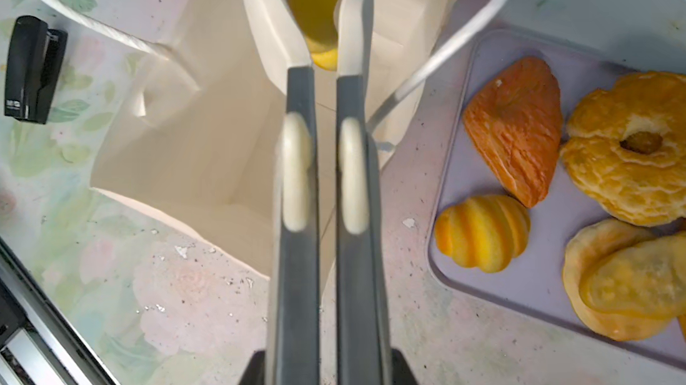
If someone pokes the right side of the brown triangle from the camera's perspective, does it slide closer or farther with respect to the black stapler? Answer: Closer
Would a line sliding down from the top of the photo reach the brown triangle before the black stapler? Answer: No
Suppose a hand passes sideways just in front of the lens, blocking the brown triangle earlier than the black stapler. From which side, right or left, did it enter? Answer: Right
